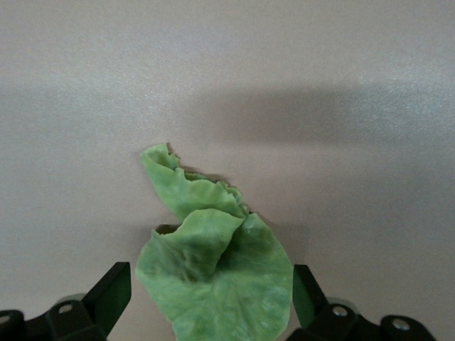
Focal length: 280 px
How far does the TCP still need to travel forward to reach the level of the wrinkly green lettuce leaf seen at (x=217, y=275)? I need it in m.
0.015
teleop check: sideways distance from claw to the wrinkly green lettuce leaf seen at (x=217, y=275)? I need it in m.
0.002 right
